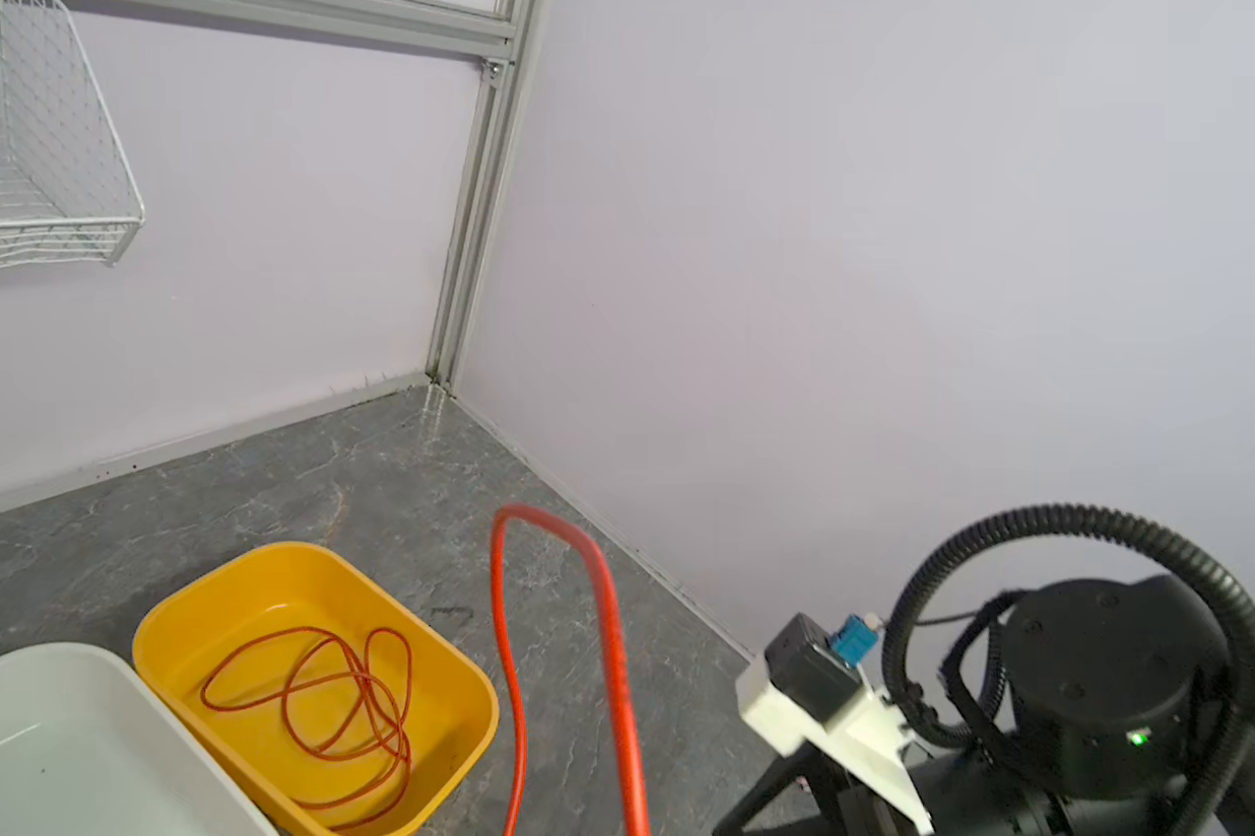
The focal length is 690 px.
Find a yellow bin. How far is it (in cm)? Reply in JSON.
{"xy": [286, 583], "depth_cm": 58.6}
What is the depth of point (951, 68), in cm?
55.0
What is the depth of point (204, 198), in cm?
59.4
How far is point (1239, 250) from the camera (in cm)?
49.4
